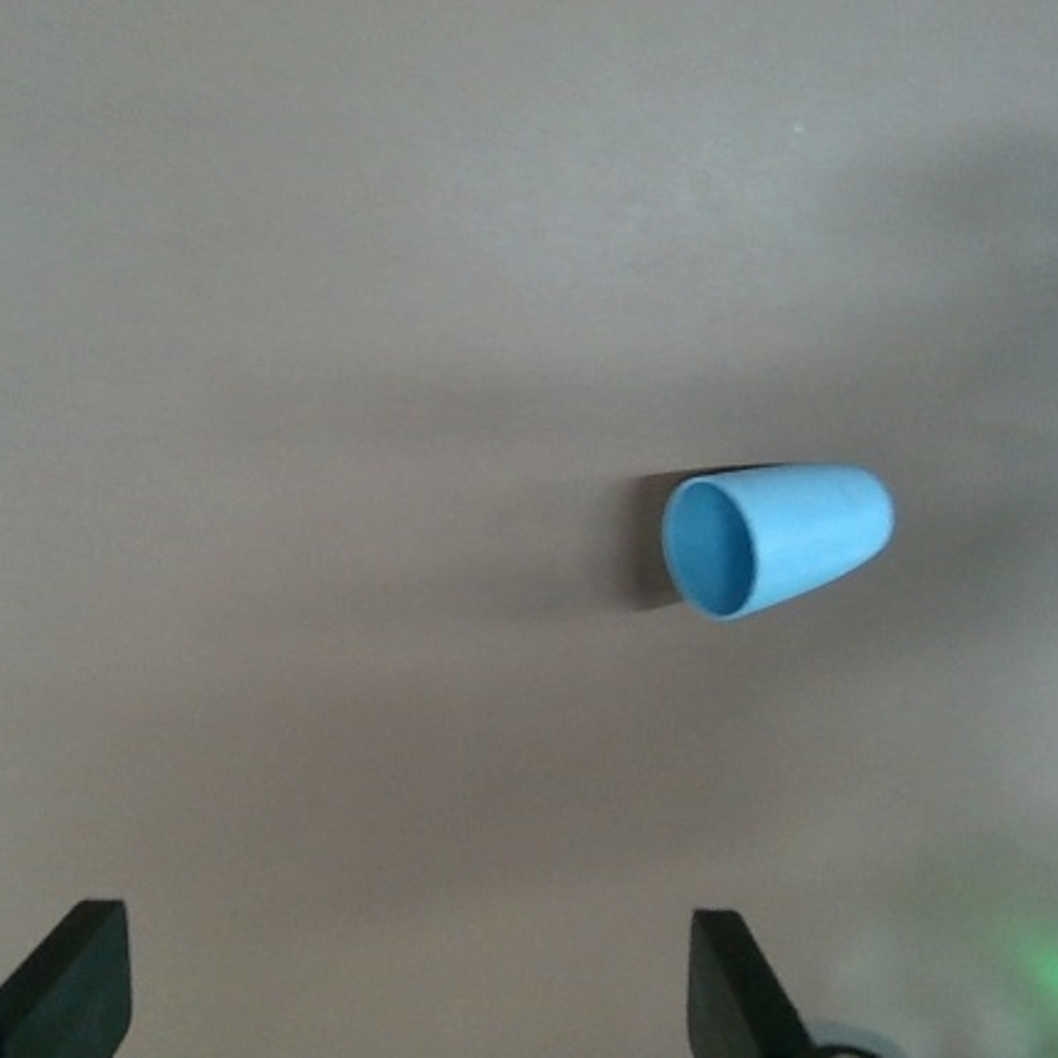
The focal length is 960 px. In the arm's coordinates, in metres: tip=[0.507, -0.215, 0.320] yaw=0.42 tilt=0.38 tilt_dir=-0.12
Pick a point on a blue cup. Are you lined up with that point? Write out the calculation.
Blue cup: at (754, 535)
Spot straight below the gripper: (230, 559)
Error right in the picture ≈ 0.247 m
Error up in the picture ≈ 0.002 m
Picture right, in the arm's axes = (cos(yaw), sin(yaw)) = (cos(0.42), sin(0.42)) = (0.913, 0.408)
Picture up, in the arm's axes = (-sin(yaw), cos(yaw)) = (-0.408, 0.913)
Move = error right × picture right + error up × picture up = 0.247 × (0.913, 0.408) + 0.002 × (-0.408, 0.913) = (0.225, 0.103) m
Target = tip + move = (0.507, -0.215) + (0.225, 0.103) = (0.732, -0.112) m
Length of the move = √(0.225² + 0.103²) = 0.247 m
Lined up (within 0.02 m)? 0.247 ≥ 0.02, so no
